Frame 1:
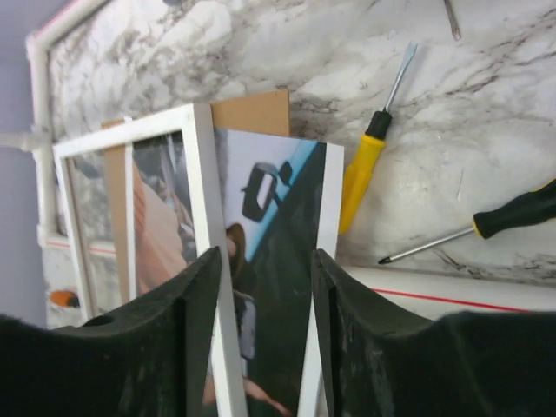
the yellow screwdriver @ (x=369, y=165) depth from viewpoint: 25.4 centimeters.
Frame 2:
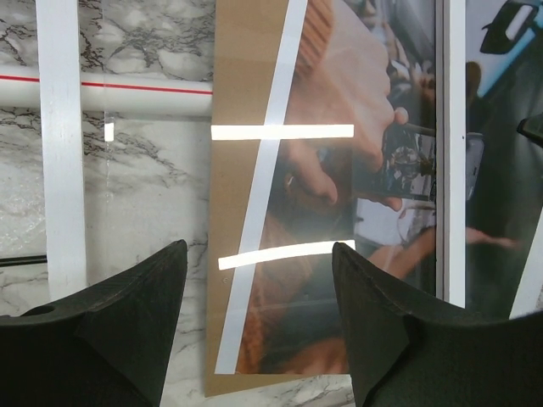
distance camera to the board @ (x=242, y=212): 25.5 centimeters.
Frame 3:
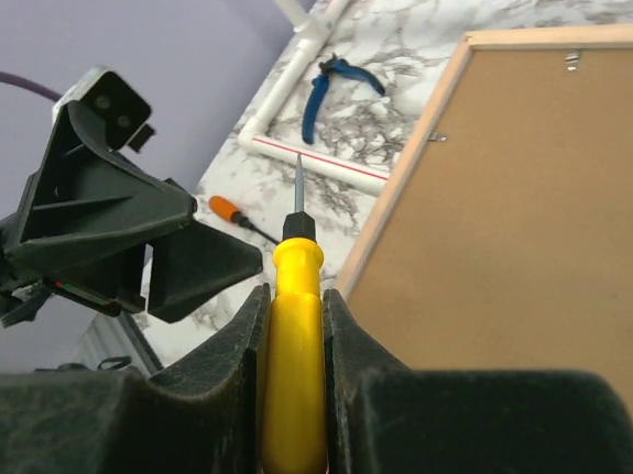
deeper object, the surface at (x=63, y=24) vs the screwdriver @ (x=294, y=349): The surface at (x=63, y=24).
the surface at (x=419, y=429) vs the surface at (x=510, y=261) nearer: The surface at (x=419, y=429).
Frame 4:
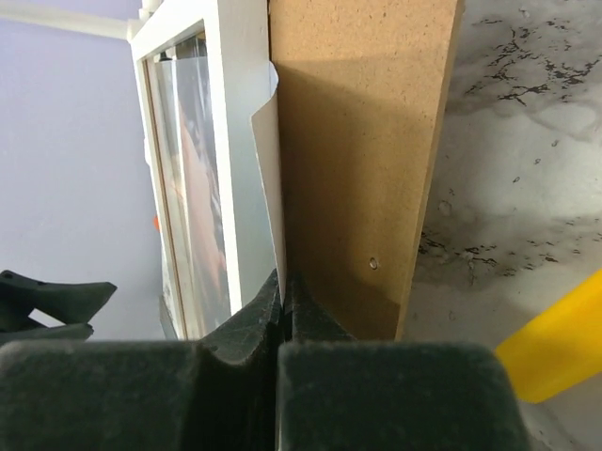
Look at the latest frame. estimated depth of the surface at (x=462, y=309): 12.9 centimeters.
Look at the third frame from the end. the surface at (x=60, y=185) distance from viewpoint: 19.6 centimeters.
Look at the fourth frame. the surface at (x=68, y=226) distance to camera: 72.9 centimeters.
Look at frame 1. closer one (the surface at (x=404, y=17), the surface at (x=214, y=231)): The surface at (x=404, y=17).
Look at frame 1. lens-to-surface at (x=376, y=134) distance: 24.5 centimeters.
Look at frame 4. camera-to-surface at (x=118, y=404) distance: 3.1 centimeters.
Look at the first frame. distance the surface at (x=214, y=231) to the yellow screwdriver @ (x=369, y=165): 14.9 centimeters.
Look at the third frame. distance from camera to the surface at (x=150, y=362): 59.6 centimeters.
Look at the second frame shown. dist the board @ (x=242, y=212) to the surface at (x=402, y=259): 16.3 centimeters.
